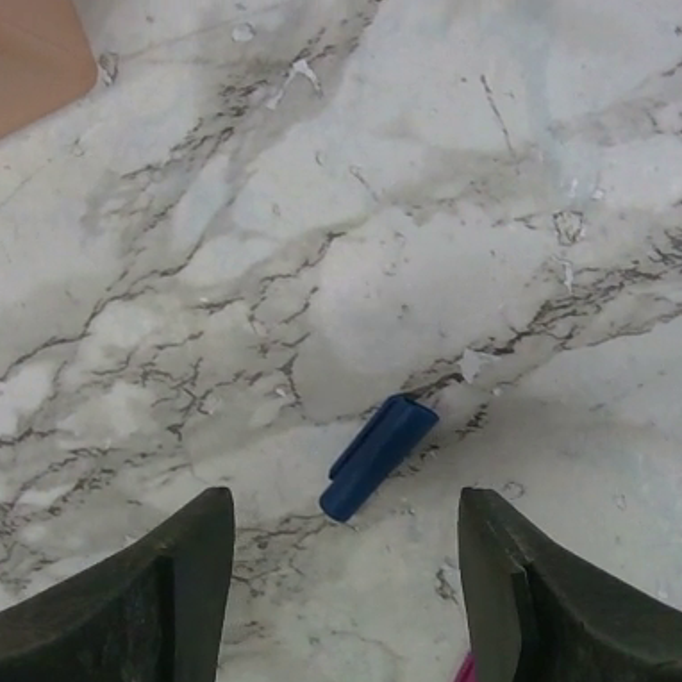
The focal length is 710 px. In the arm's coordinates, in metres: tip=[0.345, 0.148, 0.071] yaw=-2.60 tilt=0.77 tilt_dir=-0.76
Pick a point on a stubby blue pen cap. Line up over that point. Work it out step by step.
Stubby blue pen cap: at (397, 429)
Spot straight below the gripper: (391, 459)
Offset right in the image ≈ 0.002 m
Offset up in the image ≈ 0.009 m
Image right, in the arm's axes = (cos(yaw), sin(yaw)) = (cos(-2.60), sin(-2.60)) = (-0.857, -0.516)
Image up, in the arm's axes = (-sin(yaw), cos(yaw)) = (0.516, -0.857)
Move = offset right × image right + offset up × image up = 0.002 × (-0.857, -0.516) + 0.009 × (0.516, -0.857) = (0.003, -0.009) m
Target = tip + move = (0.345, 0.148) + (0.003, -0.009) = (0.348, 0.139) m
Distance to move = √(0.003² + (-0.009)²) = 0.009 m
Lined up before the move (within 0.02 m)? 0.009 < 0.02, so yes
